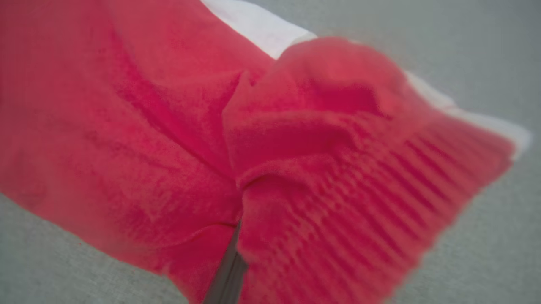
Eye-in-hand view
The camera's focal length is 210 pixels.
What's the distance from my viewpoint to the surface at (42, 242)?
Looks like 4.0 inches.
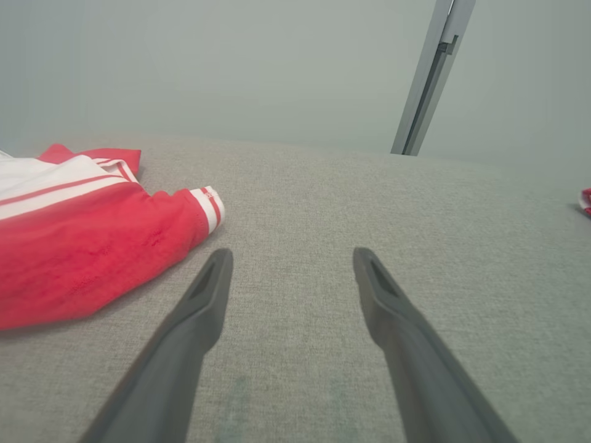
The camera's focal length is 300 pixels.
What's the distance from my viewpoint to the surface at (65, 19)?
Looks like 22.1 inches.
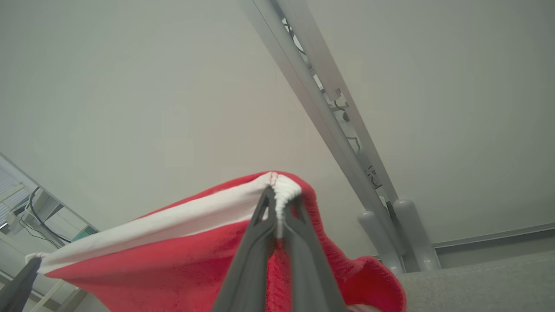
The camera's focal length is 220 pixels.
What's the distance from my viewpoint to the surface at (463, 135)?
Looks like 12.7 inches.
